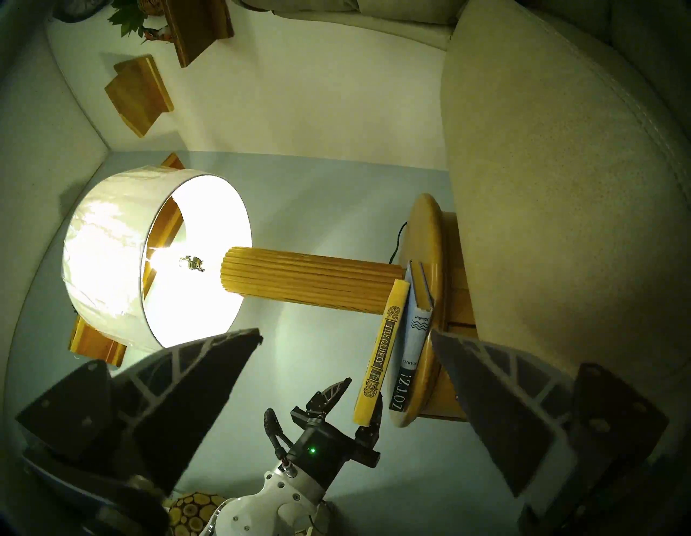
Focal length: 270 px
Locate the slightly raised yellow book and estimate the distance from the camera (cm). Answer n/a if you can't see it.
<381, 348>, 37 cm
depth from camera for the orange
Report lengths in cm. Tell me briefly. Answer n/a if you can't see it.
n/a
